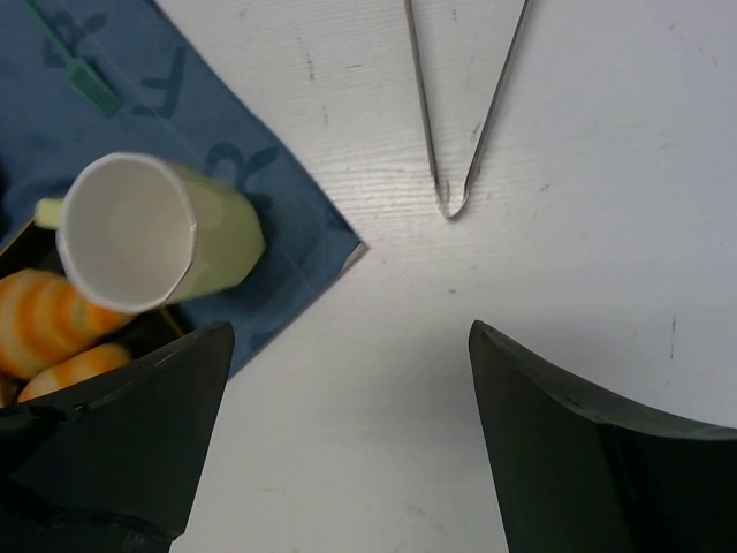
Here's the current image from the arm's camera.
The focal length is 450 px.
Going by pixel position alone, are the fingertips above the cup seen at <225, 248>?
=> No.
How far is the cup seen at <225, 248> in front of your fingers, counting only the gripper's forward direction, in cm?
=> Looks like 9.8 cm.
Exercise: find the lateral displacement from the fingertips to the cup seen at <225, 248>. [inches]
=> Roughly 3.0 in left for the cup seen at <225, 248>.
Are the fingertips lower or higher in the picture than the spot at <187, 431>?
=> In the picture, the fingertips appear higher than the spot at <187, 431>.
